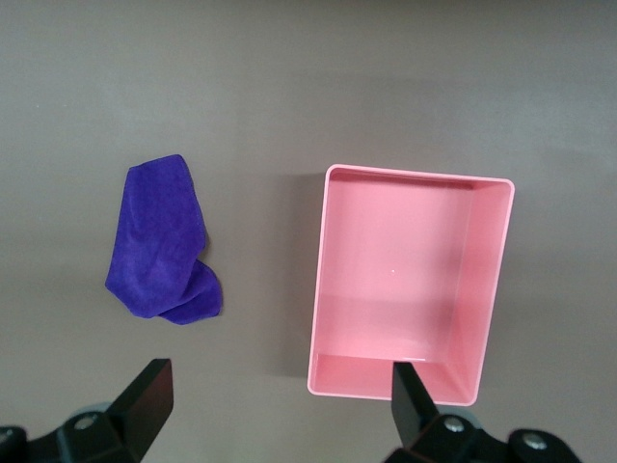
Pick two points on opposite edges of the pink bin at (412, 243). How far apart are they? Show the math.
Physical span ~ 25.6 cm
Opposite edges: (317, 278), (495, 294)
Span in pixels = sqrt((495 - 317)**2 + (294 - 278)**2) = 179 px
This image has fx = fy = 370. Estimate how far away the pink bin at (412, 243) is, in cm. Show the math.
Distance = focal length * physical span / span in pixels = 370 * 25.6 / 179 = 52.9 cm
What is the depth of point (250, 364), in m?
0.62
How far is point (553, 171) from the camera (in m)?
0.56
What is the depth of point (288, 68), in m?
0.54
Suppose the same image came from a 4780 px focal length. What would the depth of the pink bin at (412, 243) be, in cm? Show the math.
Distance = focal length * physical span / span in pixels = 4780 * 25.6 / 179 = 683.6 cm
